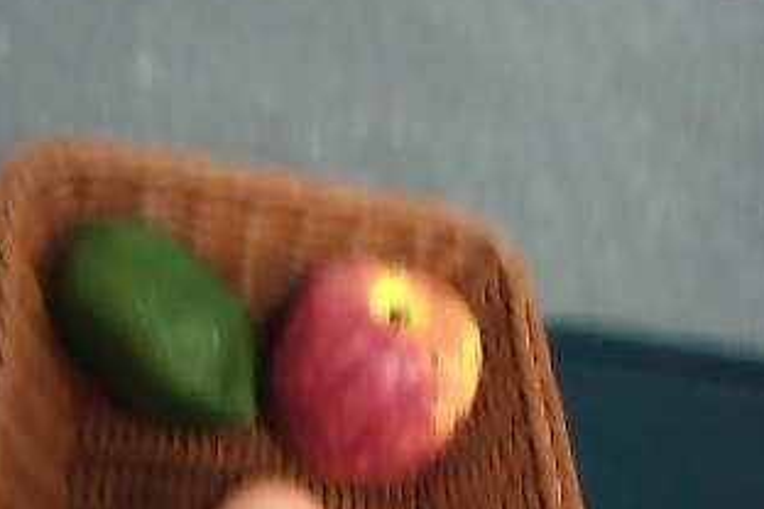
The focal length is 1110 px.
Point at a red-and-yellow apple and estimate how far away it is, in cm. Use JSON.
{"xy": [378, 358], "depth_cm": 35.4}
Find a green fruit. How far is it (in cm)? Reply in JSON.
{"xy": [145, 312], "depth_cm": 35.7}
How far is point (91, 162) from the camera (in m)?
0.383
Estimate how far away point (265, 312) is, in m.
0.430
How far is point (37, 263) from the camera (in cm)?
36.9
